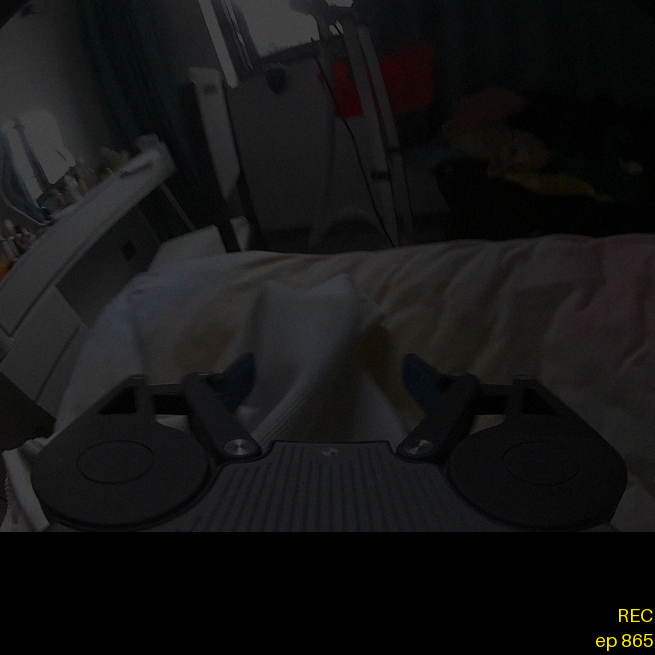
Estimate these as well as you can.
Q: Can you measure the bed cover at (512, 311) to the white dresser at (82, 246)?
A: 122.1 cm.
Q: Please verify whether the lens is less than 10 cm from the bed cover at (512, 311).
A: Nope.
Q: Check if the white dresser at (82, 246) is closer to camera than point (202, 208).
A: Yep.
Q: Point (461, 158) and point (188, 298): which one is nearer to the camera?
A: Point (188, 298).
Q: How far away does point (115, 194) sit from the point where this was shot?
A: 97.3 cm.
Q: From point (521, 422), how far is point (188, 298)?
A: 28.1 cm.
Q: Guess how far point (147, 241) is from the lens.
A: 153.2 cm.
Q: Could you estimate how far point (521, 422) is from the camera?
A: 6.0 cm.
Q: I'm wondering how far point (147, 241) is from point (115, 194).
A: 60.3 cm.
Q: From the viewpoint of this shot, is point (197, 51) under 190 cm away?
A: Yep.
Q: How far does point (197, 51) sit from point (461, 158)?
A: 126.7 cm.
